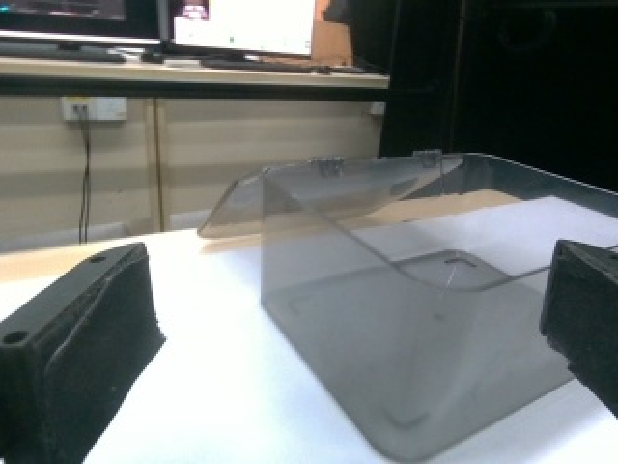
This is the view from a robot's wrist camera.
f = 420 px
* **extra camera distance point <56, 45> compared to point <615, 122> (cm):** 29.8
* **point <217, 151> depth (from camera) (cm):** 150.5
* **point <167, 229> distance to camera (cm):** 151.0
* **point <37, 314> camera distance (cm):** 6.4
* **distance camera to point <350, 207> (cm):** 33.6
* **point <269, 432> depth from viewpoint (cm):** 20.7
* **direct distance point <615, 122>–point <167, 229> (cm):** 141.6
